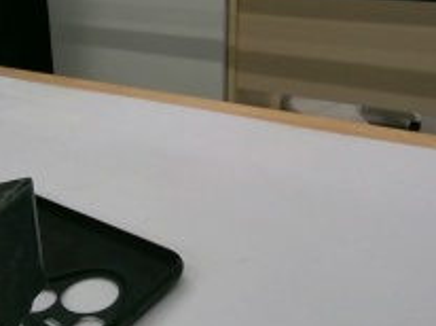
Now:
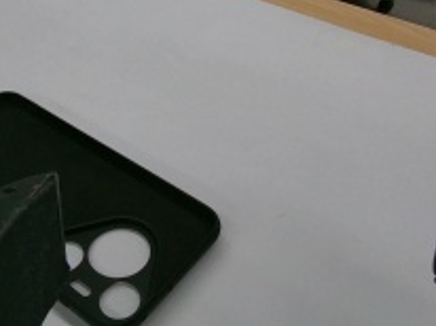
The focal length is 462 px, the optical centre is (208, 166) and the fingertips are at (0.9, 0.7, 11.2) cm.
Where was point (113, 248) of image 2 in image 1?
[84, 292]
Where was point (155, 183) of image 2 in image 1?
[124, 238]
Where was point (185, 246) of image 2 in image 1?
[151, 284]
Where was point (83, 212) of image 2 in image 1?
[60, 265]
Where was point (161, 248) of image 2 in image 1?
[129, 288]
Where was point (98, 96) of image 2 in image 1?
[81, 184]
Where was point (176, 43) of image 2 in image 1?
[156, 146]
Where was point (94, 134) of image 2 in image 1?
[71, 206]
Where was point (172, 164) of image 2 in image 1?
[146, 230]
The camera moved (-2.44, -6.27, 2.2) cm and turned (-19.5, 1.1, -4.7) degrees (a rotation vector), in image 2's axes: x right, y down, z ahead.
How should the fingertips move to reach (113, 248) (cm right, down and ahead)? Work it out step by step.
Match in image 1: (84, 292)
Lens distortion: small
With the camera's turn undone = (84, 292) rotated by (19.5, -1.1, 4.7) degrees = (75, 121)
Shift in y = 121 - 248 = -127 px
Pixels from centre = 121 - 166 = -45 px
Depth = (focal length * move down - pixels from centre * move ahead) / shift = (462 * (-6.27) - (-45) * 2.2) / (-127) = (-2896.74 - (-99)) / (-127) = -2797.74 / (-127) = 22.0 cm
Right of the camera = (x - centre x) * depth / focal length = (113 - 208) * 22.0 / 462 = -4.5 cm
Down from the camera = (y - centre y) * depth / focal length = (248 - 166) * 22.0 / 462 = 3.9 cm
From the fingertips = (right, down, depth) - fingertips = (-4.5, 3.9, 22.0) - (0.9, 0.7, 11.2) = (-5.4, 3.2, 10.8) cm
Would the fingertips close on that exact spot? no
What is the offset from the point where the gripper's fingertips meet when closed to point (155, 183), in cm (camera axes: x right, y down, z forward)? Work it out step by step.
Match in image 1: (124, 238)
Lens distortion: small
With the camera's turn undone = (124, 238) rotated by (19.5, -1.1, 4.7) degrees = (115, 72)
Shift in y = 72 - 183 = -111 px
Pixels from centre = 72 - 166 = -94 px
Depth = (focal length * move down - pixels from centre * move ahead) / shift = (462 * (-6.27) - (-94) * 2.2) / (-111) = (-2896.74 - (-206.8)) / (-111) = -2689.94 / (-111) = 24.2 cm
Right of the camera = (x - centre x) * depth / focal length = (155 - 208) * 24.2 / 462 = -2.8 cm
Down from the camera = (y - centre y) * depth / focal length = (183 - 166) * 24.2 / 462 = 0.9 cm
From the fingertips = (right, down, depth) - fingertips = (-2.8, 0.9, 24.2) - (0.9, 0.7, 11.2) = (-3.7, 0.2, 13.0) cm
Would the fingertips close on that exact spot? no
